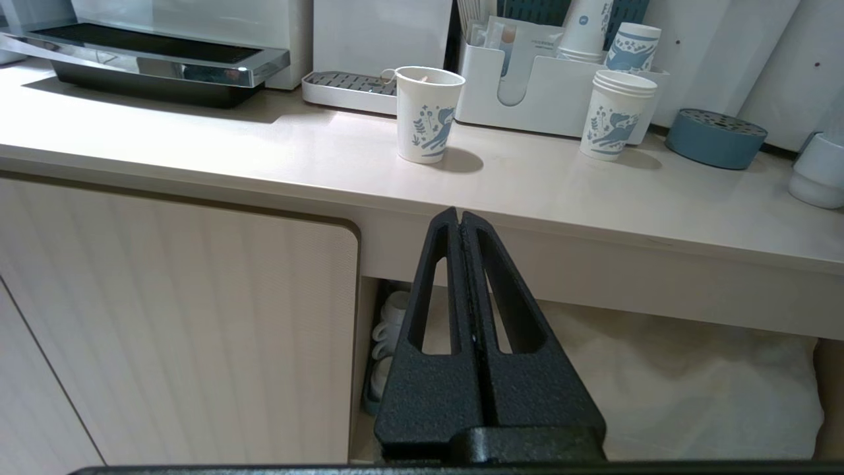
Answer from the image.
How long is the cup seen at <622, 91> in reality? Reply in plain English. Best guess, 4.4 inches.
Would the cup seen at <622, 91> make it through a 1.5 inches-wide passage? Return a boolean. False
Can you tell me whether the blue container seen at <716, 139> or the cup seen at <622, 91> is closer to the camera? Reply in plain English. The cup is closer to the camera.
